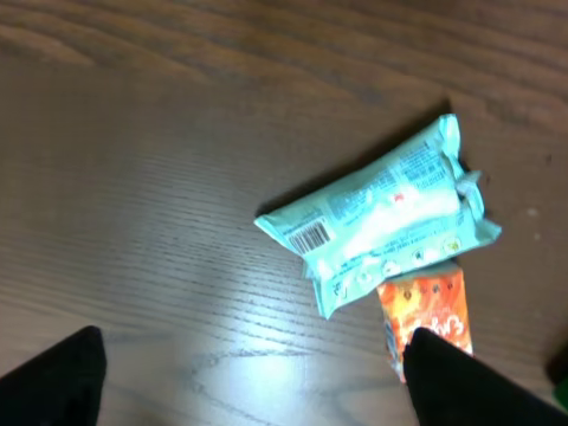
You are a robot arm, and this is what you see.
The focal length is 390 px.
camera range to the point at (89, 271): 26.4 centimetres
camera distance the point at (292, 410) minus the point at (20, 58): 7.9 centimetres
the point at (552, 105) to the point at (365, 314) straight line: 17.6 centimetres
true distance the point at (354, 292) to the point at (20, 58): 25.7 centimetres
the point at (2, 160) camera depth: 24.0 centimetres
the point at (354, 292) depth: 25.4 centimetres
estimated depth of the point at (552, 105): 24.5 centimetres
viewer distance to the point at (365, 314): 28.0 centimetres
